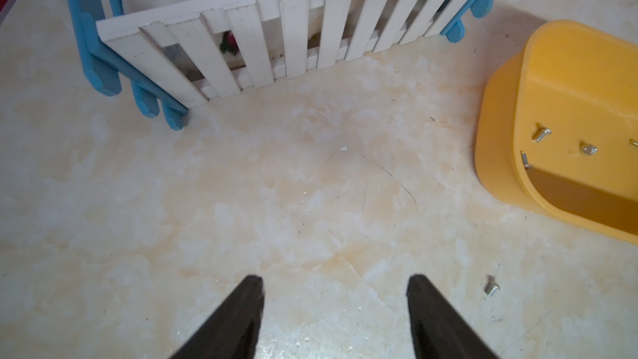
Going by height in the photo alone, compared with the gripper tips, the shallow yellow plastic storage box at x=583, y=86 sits higher.
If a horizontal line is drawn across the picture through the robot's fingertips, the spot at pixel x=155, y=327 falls below it.
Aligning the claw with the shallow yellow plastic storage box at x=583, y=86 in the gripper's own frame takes 27.8 centimetres right and 2.9 centimetres up.
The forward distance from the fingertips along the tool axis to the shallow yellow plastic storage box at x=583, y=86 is 20.7 centimetres.
